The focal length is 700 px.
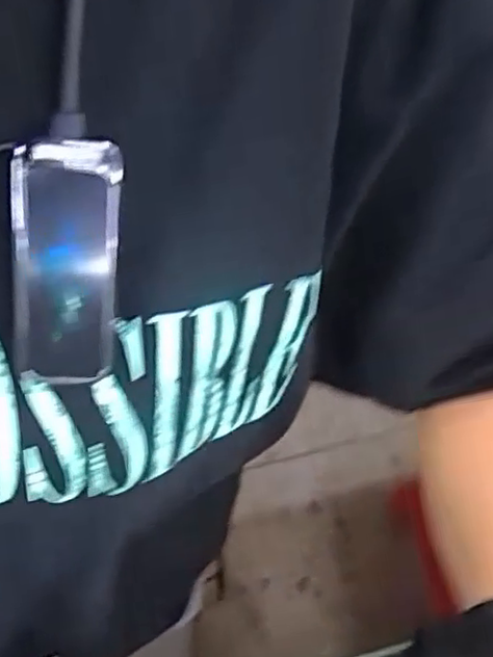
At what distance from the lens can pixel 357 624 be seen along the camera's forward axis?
102.2 cm

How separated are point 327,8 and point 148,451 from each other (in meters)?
0.14

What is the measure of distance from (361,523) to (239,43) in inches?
39.88

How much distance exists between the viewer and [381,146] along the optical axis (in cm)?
25.2

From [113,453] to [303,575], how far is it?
0.94 meters

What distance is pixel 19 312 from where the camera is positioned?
19.2 centimetres

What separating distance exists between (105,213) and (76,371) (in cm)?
4.5

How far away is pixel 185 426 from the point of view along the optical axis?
0.24m

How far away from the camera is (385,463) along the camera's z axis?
3.858 feet

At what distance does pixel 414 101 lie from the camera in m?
0.24

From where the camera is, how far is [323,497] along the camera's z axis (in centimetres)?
116.1

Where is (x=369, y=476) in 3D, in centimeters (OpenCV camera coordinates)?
(20.1, 25.1, 116.9)

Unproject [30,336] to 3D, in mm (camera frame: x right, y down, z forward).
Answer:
(-61, 3, 195)

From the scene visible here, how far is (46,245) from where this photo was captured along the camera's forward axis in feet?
0.62

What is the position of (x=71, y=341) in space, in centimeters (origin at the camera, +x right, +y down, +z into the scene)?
(-5.0, 0.4, 19.8)

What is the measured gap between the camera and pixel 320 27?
0.22 m

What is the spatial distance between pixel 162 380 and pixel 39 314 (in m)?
0.05
